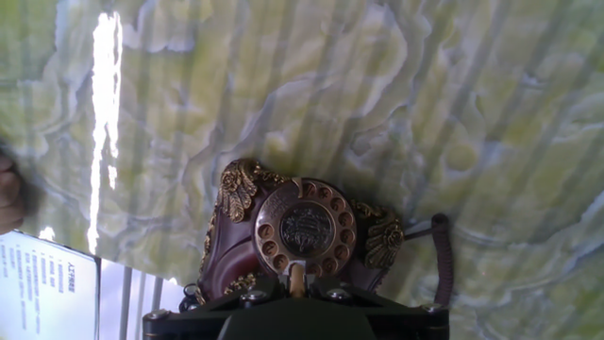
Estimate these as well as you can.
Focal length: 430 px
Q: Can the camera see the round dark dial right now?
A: Yes.
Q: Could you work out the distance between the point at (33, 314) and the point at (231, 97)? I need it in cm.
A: About 44.9 cm.
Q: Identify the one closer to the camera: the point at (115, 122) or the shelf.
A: I can't spot any shelf.
